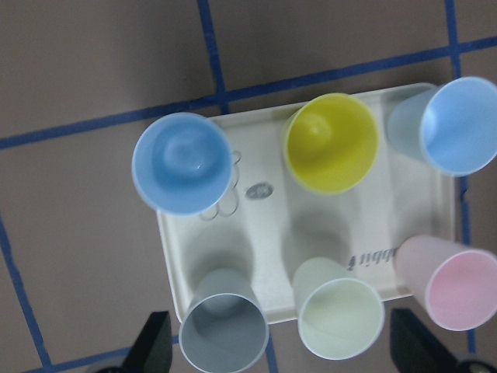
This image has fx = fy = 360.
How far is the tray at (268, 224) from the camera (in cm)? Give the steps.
Physical span ≈ 31.5 cm
Edge pixels: (161, 233), (453, 185)
Span in pixels = √((453 − 161)² + (233 − 185)²) = 296 px
Depth = focal length × physical span ÷ span in pixels = 360 × 31.5 ÷ 296 = 38.3 cm
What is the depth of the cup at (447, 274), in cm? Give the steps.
Physical span ≈ 7.4 cm
Edge pixels: (435, 323), (456, 243)
Span in pixels = √((456 − 435)² + (323 − 243)²) = 83 px
Depth = focal length × physical span ÷ span in pixels = 360 × 7.4 ÷ 83 = 32.1 cm
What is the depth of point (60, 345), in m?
0.382
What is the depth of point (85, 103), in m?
0.342
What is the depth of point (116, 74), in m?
0.340
